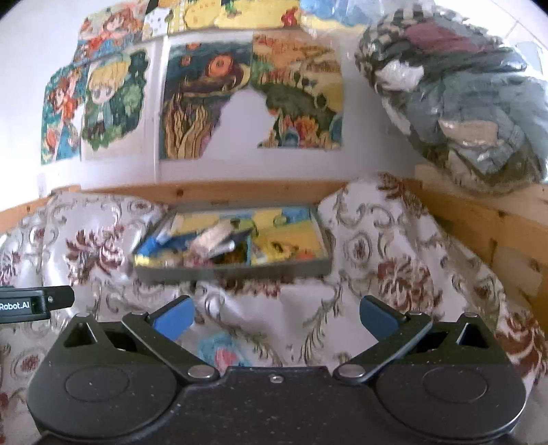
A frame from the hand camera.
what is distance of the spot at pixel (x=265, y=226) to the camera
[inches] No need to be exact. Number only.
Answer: 23
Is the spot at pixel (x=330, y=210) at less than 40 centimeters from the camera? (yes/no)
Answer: No
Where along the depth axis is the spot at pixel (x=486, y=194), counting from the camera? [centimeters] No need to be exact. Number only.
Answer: 37
